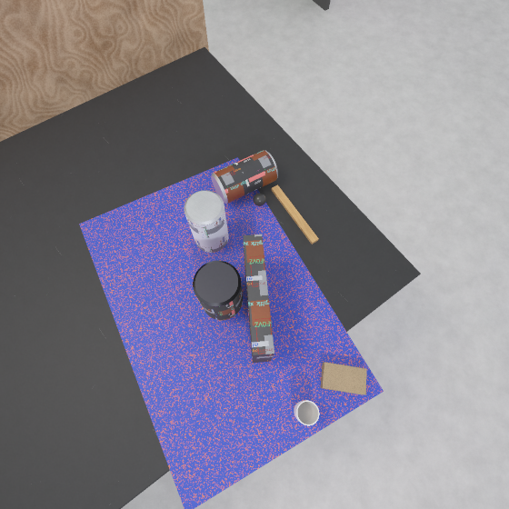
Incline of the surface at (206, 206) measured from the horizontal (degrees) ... 0 degrees
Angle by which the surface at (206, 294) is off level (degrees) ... 1 degree
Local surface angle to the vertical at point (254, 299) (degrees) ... 90 degrees
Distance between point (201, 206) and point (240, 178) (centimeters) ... 13.0 cm
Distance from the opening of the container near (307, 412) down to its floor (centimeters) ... 4.3 cm
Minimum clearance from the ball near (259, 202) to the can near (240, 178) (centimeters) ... 0.8 cm
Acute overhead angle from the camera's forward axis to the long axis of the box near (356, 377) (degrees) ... 82 degrees
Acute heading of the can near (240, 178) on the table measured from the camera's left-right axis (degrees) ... 29 degrees
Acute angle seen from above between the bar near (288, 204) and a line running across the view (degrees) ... 58 degrees
